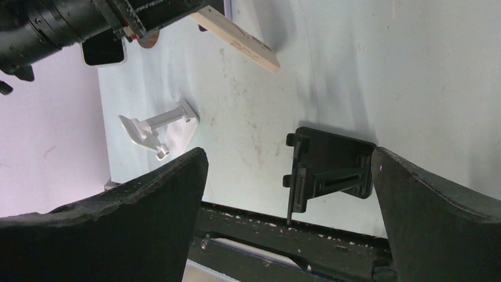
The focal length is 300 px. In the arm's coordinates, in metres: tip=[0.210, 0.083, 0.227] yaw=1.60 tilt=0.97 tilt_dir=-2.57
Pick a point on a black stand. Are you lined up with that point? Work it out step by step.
Black stand: pixel (332, 156)
Spot straight below the gripper: (412, 116)
Gap right in the image: about -0.089 m
Gap up in the image: about -0.051 m
Image right, in the arm's axes = (cos(yaw), sin(yaw)) = (cos(1.60), sin(1.60)) = (-0.029, 1.000)
Image up, in the arm's axes = (-sin(yaw), cos(yaw)) = (-1.000, -0.029)
Move = gap right * image right + gap up * image up = -0.089 * (-0.029, 1.000) + (-0.051) * (-1.000, -0.029) = (0.054, -0.088) m
New position = tip + move = (0.210, 0.083) + (0.054, -0.088) = (0.264, -0.005) m
Distance to move = sqrt(0.054^2 + (-0.088)^2) = 0.103 m
Lined up (within 0.02 m)? 0.103 >= 0.02, so no
